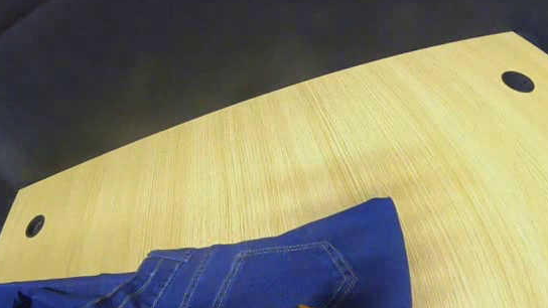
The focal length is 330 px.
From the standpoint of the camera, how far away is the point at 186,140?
1.552 ft

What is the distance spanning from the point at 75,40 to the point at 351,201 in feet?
1.318

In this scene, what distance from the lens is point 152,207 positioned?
398 mm

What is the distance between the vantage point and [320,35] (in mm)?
414

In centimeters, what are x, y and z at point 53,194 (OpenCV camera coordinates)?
(-40.0, 8.0, 48.8)

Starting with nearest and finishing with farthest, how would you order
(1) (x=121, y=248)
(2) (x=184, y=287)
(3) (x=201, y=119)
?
(2) (x=184, y=287), (1) (x=121, y=248), (3) (x=201, y=119)

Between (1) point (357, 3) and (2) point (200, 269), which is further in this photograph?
(1) point (357, 3)

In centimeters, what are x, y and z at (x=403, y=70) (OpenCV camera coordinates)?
(19.8, -14.0, 44.1)

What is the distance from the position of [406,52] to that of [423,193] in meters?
0.279

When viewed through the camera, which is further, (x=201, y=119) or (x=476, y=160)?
(x=201, y=119)

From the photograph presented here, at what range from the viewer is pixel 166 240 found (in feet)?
1.163

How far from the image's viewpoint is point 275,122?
443 mm

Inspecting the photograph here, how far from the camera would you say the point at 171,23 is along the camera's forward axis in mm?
359

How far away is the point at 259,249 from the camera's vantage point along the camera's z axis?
284 millimetres

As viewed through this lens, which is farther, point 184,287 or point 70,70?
point 70,70

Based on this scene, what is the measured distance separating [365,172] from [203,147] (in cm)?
22.8

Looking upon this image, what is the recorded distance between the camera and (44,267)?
0.376 metres

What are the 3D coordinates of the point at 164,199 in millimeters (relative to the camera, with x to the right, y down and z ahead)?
(-143, 68, 402)

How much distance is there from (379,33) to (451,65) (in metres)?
0.125

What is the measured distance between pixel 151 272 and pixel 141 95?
28.7 centimetres

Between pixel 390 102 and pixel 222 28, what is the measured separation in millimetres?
240

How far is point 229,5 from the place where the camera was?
1.171 ft

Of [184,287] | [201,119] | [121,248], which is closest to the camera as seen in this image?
[184,287]
